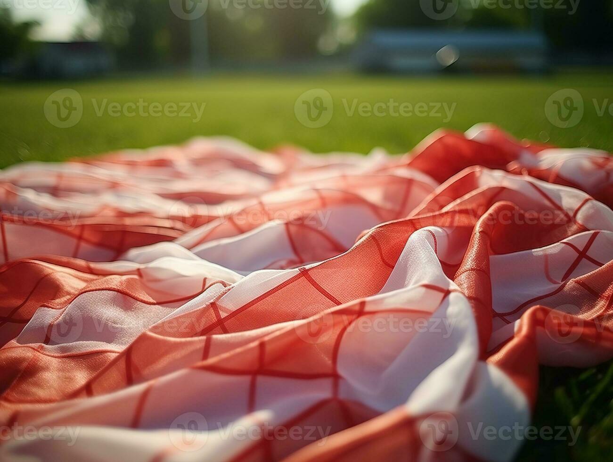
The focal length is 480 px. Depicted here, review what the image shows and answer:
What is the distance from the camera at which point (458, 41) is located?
2934cm

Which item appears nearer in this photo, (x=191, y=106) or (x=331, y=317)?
(x=331, y=317)

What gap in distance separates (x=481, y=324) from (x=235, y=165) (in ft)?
6.08

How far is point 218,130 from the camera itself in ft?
15.1

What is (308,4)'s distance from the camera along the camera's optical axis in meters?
4.88

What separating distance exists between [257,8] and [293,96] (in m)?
33.2

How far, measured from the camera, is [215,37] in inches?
1442

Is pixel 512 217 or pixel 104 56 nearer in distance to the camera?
pixel 512 217

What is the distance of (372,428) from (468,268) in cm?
41

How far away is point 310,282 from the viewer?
896mm

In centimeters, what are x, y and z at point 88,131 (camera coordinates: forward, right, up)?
(435, -196, 90)

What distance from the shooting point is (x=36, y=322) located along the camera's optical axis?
37.4 inches

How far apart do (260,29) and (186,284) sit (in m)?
41.8

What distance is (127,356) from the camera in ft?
2.50

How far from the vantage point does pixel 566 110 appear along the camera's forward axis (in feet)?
17.2

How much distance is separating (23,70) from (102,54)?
6862mm

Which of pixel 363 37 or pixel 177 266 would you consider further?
pixel 363 37

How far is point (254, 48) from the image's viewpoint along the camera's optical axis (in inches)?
1542

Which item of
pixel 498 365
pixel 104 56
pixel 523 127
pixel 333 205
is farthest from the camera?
pixel 104 56

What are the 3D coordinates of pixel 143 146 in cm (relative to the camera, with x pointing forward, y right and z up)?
(377, -127, 66)

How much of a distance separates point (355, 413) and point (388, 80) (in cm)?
1965

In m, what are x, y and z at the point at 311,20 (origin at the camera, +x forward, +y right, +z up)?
(39.16, 0.42, 17.08)

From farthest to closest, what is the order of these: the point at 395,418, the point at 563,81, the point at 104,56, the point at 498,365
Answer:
the point at 104,56 → the point at 563,81 → the point at 498,365 → the point at 395,418
